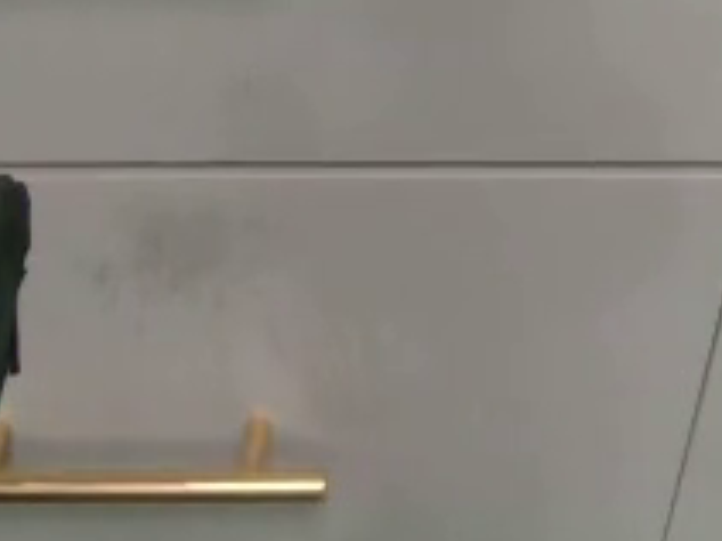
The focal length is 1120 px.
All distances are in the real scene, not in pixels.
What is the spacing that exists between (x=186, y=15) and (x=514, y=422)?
183 millimetres

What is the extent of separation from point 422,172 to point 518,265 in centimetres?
4.5

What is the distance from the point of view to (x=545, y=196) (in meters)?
0.319

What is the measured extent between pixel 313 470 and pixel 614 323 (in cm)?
12.0

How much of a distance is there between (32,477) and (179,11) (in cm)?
18.5

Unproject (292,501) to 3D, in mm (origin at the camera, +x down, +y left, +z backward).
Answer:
(78, 23, -381)

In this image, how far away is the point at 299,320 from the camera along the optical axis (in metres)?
0.352

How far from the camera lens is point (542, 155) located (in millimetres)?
310

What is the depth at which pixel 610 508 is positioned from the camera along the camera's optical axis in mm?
418

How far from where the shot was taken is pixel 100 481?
0.384 meters

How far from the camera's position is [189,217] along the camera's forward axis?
32.5 cm

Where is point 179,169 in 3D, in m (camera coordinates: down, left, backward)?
(-0.028, 0.051, -0.316)

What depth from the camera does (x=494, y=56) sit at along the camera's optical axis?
289mm

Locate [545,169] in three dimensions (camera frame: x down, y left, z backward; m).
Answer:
(-0.028, -0.052, -0.315)

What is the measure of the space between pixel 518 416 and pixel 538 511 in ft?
0.182

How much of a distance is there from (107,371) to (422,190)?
12.5 centimetres

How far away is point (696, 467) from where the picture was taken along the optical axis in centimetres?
40.1

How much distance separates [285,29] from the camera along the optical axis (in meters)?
0.284
